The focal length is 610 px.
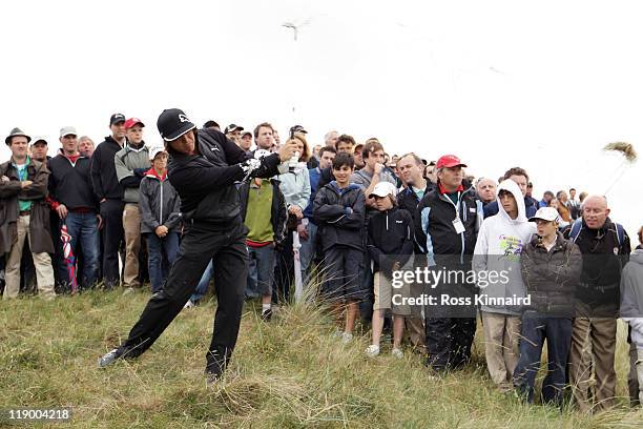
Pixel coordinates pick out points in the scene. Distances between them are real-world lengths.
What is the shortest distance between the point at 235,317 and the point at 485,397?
8.80 ft

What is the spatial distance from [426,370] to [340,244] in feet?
5.97

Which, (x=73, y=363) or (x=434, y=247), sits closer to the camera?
(x=73, y=363)

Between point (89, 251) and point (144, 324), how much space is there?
3.85m

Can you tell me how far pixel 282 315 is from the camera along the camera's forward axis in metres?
7.19

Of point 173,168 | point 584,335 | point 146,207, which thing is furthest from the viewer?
point 146,207

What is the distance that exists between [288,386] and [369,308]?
10.7 feet

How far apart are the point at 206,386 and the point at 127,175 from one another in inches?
180

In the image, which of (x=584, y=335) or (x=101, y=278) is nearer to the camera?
(x=584, y=335)

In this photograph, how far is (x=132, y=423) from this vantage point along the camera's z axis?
14.3 ft

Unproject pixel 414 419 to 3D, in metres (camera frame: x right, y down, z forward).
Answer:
(0.73, 1.61, 4.79)

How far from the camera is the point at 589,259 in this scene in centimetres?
677

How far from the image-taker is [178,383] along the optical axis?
508 centimetres

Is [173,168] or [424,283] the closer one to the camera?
[173,168]

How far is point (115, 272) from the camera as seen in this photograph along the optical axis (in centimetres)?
891

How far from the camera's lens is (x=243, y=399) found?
4.71 meters

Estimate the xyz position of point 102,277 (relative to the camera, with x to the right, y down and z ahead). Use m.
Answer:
(-3.30, 0.94, 9.15)

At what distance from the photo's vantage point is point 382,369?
247 inches

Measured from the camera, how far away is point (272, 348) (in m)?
6.04

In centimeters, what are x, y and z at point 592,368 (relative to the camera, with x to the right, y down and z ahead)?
(309, 176, 692)

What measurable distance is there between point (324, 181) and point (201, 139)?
335 cm

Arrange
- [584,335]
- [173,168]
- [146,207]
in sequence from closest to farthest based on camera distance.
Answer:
[173,168]
[584,335]
[146,207]

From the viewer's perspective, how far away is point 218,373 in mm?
5133
